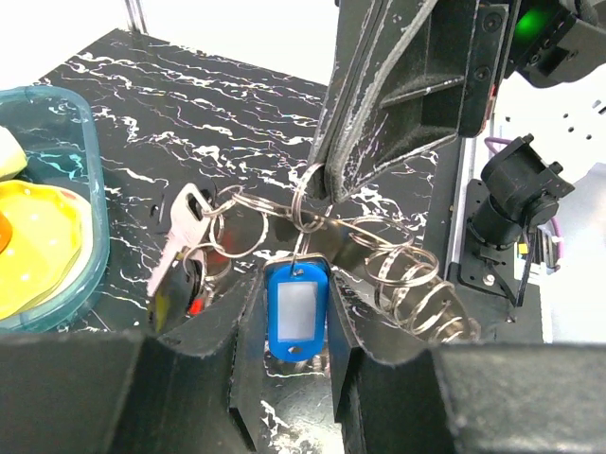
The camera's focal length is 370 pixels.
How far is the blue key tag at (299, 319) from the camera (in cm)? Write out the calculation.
True size ≈ 3.8 cm
Edge pixels: (296, 258), (302, 360)
Size in the image = √((302 − 296)² + (360 − 258)²) = 102 px
Distance = focal length × true size / size in the image = 370 × 3.8 / 102 = 13.8 cm
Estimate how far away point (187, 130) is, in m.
0.598
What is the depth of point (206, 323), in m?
0.087
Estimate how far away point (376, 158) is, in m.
0.131
